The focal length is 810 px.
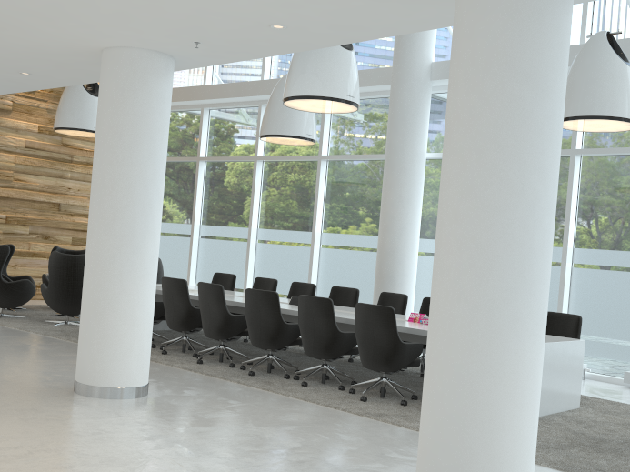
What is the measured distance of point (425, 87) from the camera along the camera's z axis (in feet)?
42.0

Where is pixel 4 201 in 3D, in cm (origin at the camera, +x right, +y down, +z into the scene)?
(-605, -67, 1550)

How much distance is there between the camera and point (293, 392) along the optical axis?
807 cm

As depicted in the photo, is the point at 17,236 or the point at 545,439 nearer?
the point at 545,439

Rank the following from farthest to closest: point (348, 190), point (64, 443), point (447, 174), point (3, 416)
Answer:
point (348, 190), point (3, 416), point (64, 443), point (447, 174)

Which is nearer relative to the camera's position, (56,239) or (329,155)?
(329,155)

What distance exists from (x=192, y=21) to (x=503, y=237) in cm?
307

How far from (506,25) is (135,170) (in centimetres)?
377

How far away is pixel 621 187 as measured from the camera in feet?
37.1

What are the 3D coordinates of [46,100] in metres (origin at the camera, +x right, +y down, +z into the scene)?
(-5.39, -2.72, 16.06)

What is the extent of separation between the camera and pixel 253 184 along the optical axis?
15733mm

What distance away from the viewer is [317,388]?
8.42 m

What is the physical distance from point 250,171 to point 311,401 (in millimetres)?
8899

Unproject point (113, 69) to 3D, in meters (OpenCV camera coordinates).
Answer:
(-1.78, -1.47, 7.09)

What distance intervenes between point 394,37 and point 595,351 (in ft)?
20.6

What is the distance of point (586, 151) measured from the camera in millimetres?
11505

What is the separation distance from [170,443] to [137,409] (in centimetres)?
111

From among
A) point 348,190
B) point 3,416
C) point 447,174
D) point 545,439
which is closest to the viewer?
point 447,174

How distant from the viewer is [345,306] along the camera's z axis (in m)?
11.4

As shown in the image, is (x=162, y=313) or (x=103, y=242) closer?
(x=103, y=242)

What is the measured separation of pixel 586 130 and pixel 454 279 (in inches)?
223

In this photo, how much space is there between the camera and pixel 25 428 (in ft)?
18.7

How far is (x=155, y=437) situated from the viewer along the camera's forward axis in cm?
579
